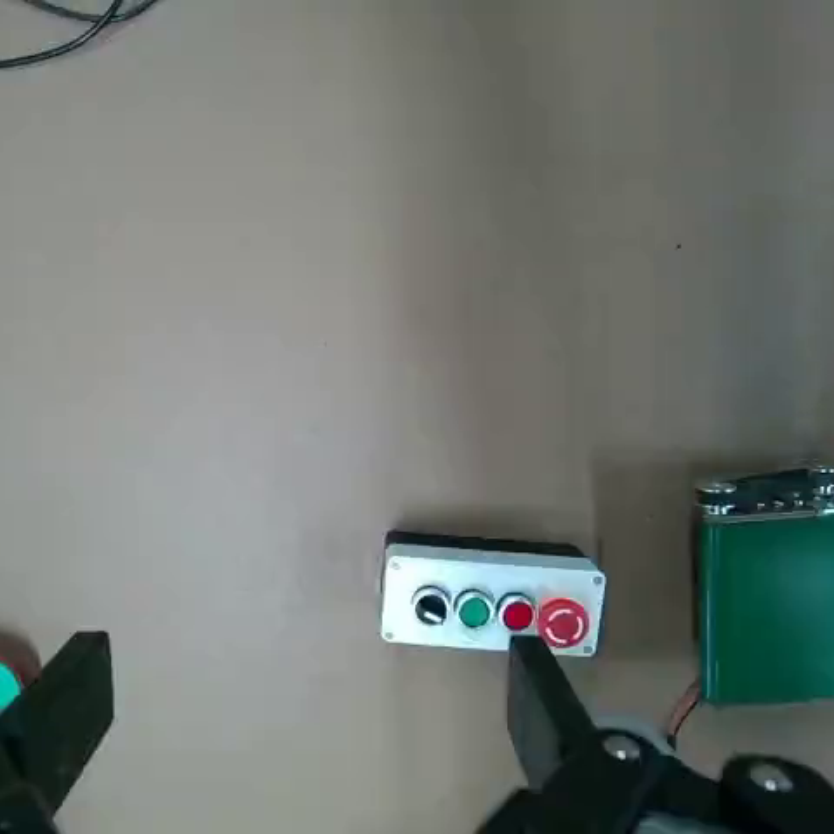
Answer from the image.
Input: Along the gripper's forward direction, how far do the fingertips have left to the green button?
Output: 347 millimetres
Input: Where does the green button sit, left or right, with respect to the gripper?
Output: right
